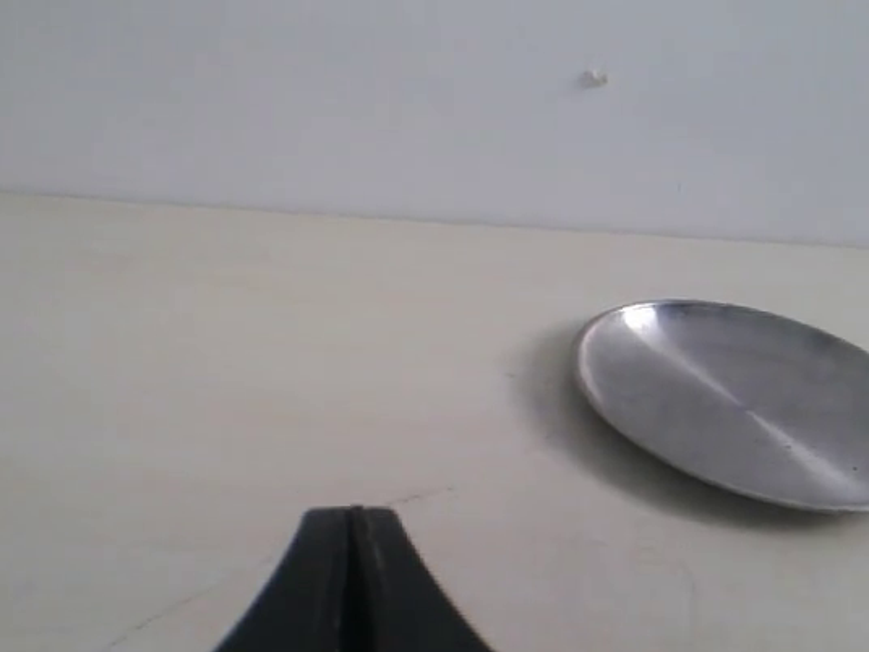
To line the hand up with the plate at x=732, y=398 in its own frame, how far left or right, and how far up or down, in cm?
22.5 centimetres right and 11.9 centimetres down
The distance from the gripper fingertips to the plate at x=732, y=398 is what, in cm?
42.1 centimetres
